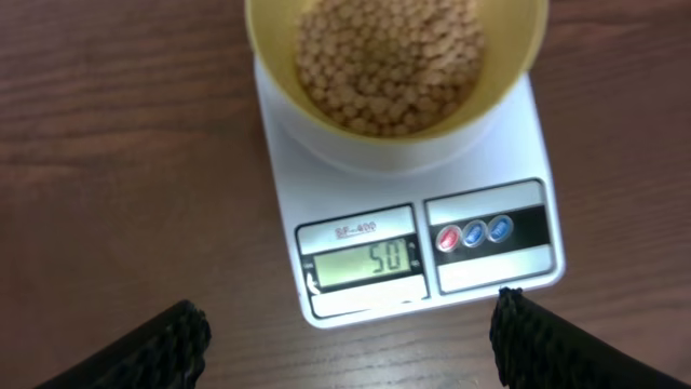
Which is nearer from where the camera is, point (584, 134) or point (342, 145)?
point (342, 145)

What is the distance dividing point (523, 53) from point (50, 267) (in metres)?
0.293

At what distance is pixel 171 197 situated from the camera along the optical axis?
222 mm

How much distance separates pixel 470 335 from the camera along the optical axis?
21.1 centimetres

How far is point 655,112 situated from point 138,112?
1.074ft

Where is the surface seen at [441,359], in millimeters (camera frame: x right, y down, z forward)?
(55, 99, 211)

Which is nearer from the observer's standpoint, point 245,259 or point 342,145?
point 342,145

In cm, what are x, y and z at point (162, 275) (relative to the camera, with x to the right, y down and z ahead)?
(-11.8, 5.0, 21.9)

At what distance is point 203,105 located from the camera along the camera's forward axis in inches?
8.85

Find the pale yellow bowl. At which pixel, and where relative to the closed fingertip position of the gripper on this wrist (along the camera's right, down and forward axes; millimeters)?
(507, 76), offset (66, -83, 48)

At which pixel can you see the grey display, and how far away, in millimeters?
(361, 259), 198 millimeters

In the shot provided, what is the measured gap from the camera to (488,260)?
0.656 feet

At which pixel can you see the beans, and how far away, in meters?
(389,54), 0.174 meters

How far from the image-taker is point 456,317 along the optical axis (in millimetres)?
212

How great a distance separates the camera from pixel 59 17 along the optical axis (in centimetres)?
23.1

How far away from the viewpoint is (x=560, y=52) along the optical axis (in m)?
0.219

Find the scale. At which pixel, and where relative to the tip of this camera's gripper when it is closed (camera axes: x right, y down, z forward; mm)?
(486, 276), offset (80, 13, 106)

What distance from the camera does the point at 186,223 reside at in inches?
8.69

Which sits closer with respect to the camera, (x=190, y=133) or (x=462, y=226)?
(x=462, y=226)

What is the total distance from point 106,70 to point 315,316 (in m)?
0.208

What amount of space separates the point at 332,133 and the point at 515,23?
9.5 cm
